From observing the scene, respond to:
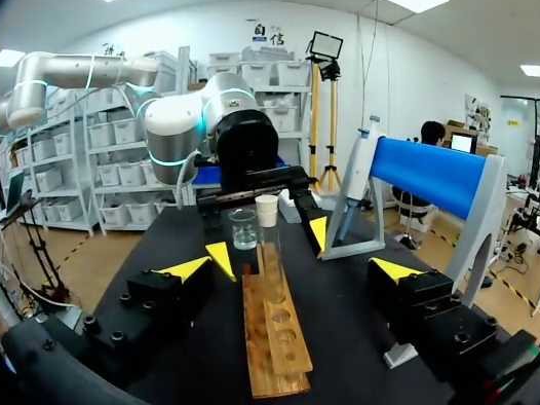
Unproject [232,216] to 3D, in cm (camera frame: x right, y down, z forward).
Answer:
(-8.8, 3.3, 50.4)

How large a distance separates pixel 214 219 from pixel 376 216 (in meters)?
0.367

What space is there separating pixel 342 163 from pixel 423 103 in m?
1.694

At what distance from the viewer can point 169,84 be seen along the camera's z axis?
174.4 centimetres

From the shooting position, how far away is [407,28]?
1.859 metres

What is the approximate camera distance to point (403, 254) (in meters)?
0.428

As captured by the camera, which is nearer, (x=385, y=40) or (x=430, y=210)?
(x=430, y=210)

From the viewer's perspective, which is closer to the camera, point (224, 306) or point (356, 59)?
point (224, 306)

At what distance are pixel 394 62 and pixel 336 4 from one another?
114.5cm

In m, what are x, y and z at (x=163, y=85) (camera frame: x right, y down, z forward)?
(-1.032, -1.056, 1.645)

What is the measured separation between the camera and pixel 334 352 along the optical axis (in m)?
0.240

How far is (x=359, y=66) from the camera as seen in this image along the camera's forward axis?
214.1cm

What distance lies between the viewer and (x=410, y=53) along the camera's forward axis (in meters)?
2.096

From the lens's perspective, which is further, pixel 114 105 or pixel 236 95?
pixel 114 105

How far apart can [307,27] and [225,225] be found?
254.0cm

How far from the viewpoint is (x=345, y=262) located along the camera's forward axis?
17.26 inches

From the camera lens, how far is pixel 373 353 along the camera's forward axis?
0.222 metres
